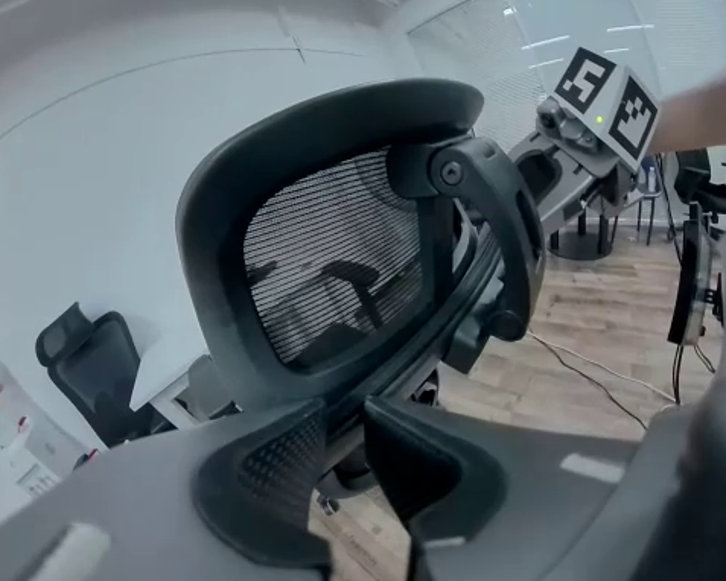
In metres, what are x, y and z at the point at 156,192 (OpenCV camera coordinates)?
(-1.042, -0.503, 0.843)

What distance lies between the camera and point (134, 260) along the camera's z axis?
809mm

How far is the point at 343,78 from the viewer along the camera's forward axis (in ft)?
5.238

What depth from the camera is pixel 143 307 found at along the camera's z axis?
85.6cm

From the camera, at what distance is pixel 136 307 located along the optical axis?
2.716 ft

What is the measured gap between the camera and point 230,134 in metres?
1.063

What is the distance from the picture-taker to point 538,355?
1027mm

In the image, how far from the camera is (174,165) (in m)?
0.884

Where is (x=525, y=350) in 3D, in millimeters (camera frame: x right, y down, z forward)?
(880, 323, 1083)

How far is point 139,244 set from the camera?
81.7 centimetres

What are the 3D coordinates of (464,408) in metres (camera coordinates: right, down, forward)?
(0.492, 0.562, 0.983)

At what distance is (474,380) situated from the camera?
3.522ft
